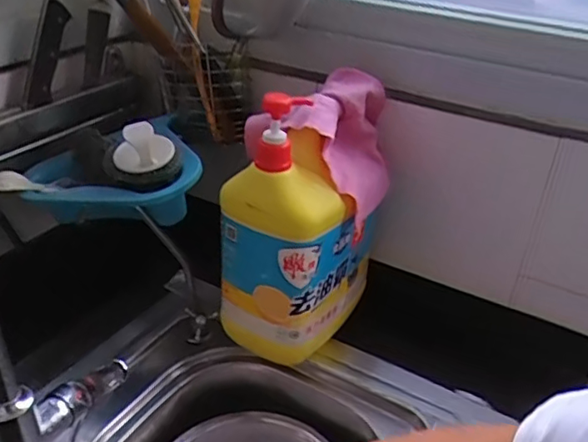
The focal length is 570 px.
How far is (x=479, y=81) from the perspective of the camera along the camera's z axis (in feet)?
2.266

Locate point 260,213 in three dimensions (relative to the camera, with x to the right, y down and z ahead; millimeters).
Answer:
(-34, -8, 584)

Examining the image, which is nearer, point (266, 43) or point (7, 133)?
point (7, 133)

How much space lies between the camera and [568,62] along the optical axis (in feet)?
1.702

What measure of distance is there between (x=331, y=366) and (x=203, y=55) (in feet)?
1.363

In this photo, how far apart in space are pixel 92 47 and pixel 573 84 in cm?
57.9

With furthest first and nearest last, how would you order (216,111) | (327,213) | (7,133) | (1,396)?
(216,111) > (7,133) > (327,213) > (1,396)

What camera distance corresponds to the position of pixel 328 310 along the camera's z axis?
2.219 ft

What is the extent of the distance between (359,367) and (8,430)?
0.391 metres

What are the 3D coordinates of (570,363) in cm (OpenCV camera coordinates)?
(34.1, 17.5, 70.5)

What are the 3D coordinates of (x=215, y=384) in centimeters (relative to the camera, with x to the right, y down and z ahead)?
(-10.4, 21.6, 75.4)

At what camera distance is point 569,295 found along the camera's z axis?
0.672 m

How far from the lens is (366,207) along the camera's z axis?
654 millimetres

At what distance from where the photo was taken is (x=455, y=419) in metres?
0.651

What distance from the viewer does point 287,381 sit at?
0.727 metres

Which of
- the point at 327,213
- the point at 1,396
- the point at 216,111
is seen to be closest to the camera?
the point at 1,396

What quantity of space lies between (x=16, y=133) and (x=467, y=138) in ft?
1.730

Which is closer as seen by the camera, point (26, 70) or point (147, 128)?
point (147, 128)

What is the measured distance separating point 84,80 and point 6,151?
150 mm

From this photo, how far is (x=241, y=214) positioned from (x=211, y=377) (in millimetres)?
259

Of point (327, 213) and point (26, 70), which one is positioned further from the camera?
point (26, 70)

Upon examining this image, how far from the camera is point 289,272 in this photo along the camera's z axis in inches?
23.91

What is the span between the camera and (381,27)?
2.112 feet
